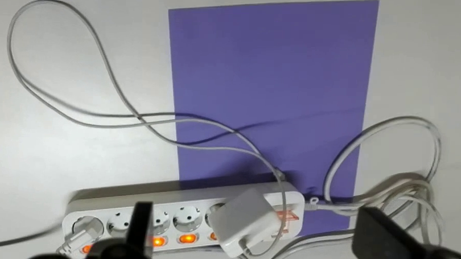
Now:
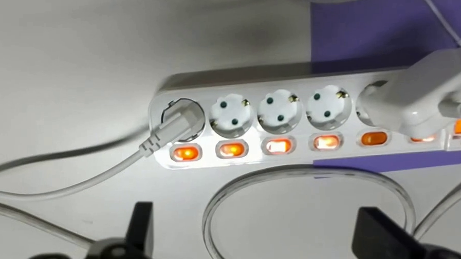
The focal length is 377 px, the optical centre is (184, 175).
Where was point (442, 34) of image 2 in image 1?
[263, 164]
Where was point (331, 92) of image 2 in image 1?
[189, 208]
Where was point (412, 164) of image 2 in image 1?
hidden
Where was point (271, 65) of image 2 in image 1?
[152, 183]
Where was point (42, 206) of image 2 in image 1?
out of view
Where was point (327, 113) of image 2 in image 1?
[189, 217]
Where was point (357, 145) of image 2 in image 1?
[208, 239]
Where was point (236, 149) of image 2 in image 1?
hidden
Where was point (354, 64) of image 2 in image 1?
[208, 182]
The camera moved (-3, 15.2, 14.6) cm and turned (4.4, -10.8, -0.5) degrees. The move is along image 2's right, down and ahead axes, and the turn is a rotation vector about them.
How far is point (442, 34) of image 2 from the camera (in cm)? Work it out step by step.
Same point in image 1: (263, 164)
Lens distortion: small
Without the rotation = (263, 164) rotated by (-4.4, 10.8, 0.5) degrees = (341, 194)
Parallax in y = 194 − 34 = 160 px
Pixels from centre = 194 − 175 = 19 px
Depth = (focal length × move down − pixels from centre × move ahead) / parallax = (377 × 15.2 − 19 × 14.6) / 160 = (5730.4 − 277.4) / 160 = 5453 / 160 = 34.1 cm
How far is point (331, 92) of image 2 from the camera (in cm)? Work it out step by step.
Same point in image 1: (189, 208)
Lens distortion: small
Without the rotation = (189, 208) rotated by (-4.4, 10.8, 0.5) degrees = (261, 239)
Parallax in y = 239 − 92 = 147 px
Pixels from centre = 239 − 175 = 64 px
Depth = (focal length × move down − pixels from centre × move ahead) / parallax = (377 × 15.2 − 64 × 14.6) / 147 = (5730.4 − 934.4) / 147 = 4796 / 147 = 32.6 cm
